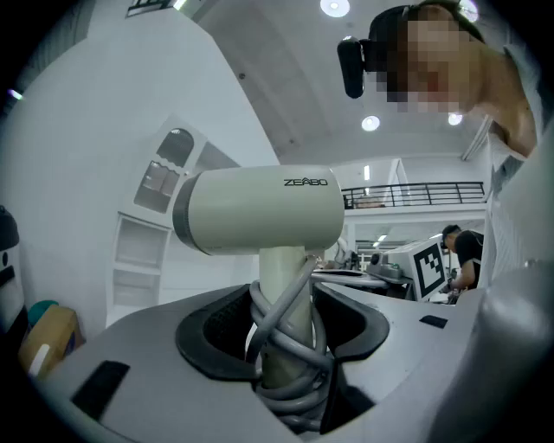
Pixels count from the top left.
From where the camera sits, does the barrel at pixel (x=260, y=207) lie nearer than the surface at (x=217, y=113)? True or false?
true
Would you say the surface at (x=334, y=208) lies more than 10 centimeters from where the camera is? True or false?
false
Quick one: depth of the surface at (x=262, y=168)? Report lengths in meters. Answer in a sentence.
Along the camera's viewing axis, the surface at (x=262, y=168) is 0.088 meters out.
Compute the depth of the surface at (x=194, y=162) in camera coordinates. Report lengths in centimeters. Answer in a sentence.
The surface at (x=194, y=162) lies at roughly 70.7 centimeters from the camera.
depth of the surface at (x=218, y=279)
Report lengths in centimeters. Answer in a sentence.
Relative to the camera, the surface at (x=218, y=279) sits at a depth of 109.1 centimeters.
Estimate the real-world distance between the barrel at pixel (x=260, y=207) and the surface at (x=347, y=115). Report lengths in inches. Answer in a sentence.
In the real scene, the barrel at pixel (x=260, y=207) and the surface at (x=347, y=115) are separated by 215.0 inches, point to point.
